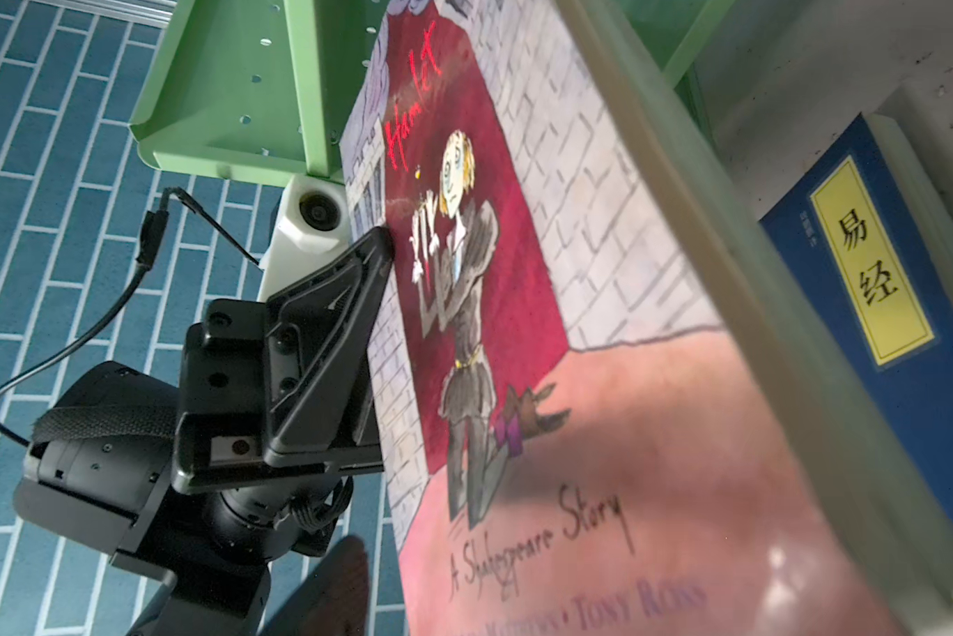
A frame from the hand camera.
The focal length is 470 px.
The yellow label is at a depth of 210 millimetres.
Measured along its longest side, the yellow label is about 90 millimetres.
